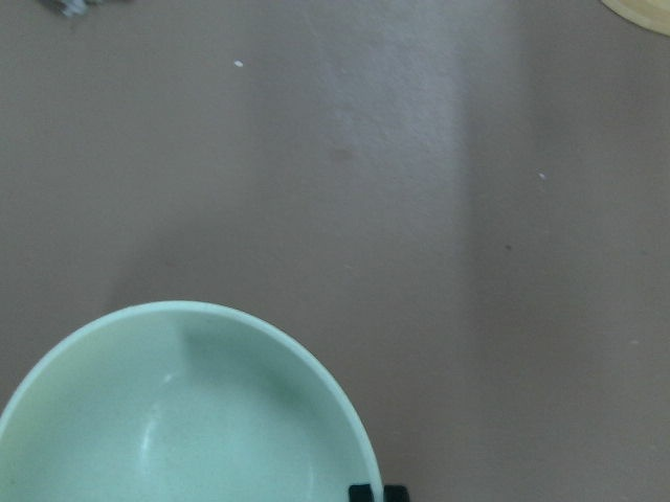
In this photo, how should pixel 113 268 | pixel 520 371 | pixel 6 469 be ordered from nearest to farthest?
pixel 6 469
pixel 520 371
pixel 113 268

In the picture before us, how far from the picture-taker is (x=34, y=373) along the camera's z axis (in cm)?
17.8

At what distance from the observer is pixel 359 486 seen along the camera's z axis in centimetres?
16.7

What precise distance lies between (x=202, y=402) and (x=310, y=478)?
0.06 metres

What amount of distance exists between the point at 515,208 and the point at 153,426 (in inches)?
8.21

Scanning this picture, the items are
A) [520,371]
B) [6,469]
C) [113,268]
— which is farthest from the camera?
[113,268]

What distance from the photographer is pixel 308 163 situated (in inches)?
10.54

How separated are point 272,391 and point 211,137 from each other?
145 mm

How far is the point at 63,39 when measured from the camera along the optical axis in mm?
288

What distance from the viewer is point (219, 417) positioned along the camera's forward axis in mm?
220

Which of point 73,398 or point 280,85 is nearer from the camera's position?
point 73,398

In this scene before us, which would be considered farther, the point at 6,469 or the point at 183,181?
the point at 183,181

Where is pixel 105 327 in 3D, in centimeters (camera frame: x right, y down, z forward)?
(-9.0, 3.1, 18.9)

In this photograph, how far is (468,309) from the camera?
0.25 m

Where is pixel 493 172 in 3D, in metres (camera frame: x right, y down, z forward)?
(0.085, -0.042, 0.261)

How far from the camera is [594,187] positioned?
25.7 centimetres

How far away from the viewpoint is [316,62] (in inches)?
10.90

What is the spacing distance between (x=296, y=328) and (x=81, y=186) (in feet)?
0.48

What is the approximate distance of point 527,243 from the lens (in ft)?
0.83

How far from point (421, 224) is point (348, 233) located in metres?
0.04

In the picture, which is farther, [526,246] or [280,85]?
[280,85]

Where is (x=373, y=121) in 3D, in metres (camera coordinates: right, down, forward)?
(0.021, -0.071, 0.270)

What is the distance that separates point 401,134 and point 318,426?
15.8cm
